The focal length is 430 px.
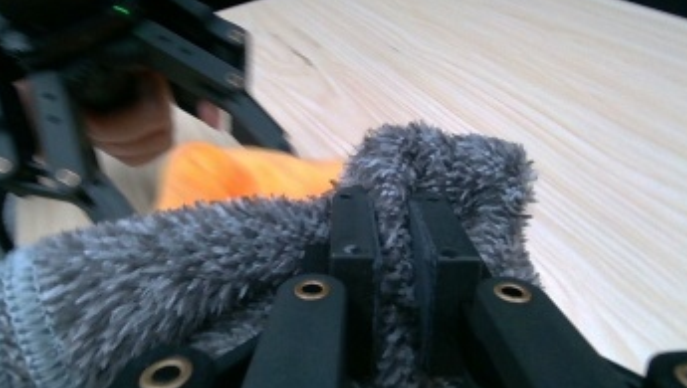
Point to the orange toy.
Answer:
(239, 174)

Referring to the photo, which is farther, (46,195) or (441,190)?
(46,195)

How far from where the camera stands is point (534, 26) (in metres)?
0.44

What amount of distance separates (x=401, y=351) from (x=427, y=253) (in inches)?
0.79

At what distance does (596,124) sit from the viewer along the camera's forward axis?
1.038ft

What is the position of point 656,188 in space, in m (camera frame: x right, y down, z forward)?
(0.194, -0.004, 0.267)

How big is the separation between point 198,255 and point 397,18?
1.478 ft

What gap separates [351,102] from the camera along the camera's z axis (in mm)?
364

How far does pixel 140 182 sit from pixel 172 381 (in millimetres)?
287

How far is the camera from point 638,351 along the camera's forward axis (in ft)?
0.65

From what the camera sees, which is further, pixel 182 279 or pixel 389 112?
pixel 389 112

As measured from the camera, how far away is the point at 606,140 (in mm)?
303

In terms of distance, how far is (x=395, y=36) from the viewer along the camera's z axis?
1.460ft

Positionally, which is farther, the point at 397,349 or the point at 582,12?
the point at 582,12

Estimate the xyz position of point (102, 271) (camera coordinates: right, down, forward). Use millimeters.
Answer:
(-57, 18, 102)

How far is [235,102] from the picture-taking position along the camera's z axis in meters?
0.17

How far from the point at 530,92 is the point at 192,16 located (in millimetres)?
277

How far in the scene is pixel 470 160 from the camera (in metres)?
0.10
